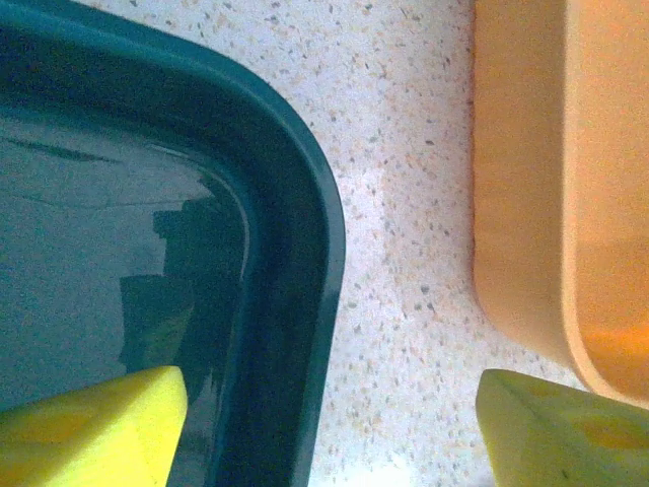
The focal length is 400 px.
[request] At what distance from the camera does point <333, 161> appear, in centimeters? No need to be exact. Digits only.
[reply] 17
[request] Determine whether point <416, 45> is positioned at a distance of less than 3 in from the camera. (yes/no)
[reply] no
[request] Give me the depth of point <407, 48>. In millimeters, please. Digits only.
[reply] 180
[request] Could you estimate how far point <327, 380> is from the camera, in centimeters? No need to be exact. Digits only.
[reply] 18
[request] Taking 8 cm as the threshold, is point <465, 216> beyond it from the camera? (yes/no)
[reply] yes
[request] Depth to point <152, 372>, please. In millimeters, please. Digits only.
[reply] 85
